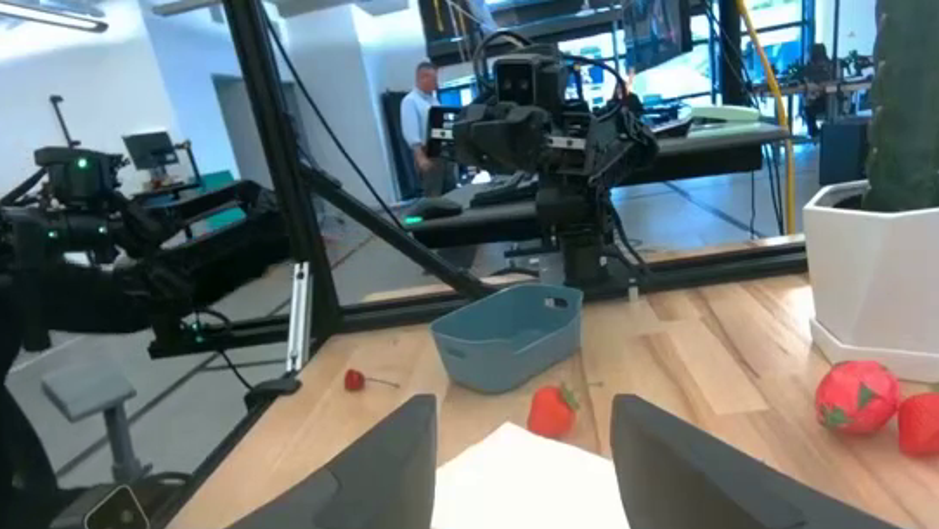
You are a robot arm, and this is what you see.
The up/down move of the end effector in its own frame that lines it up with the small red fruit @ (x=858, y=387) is 0.119 m down.
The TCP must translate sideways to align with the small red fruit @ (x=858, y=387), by 0.240 m to the right.
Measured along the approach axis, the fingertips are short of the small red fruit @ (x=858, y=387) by 0.234 m.
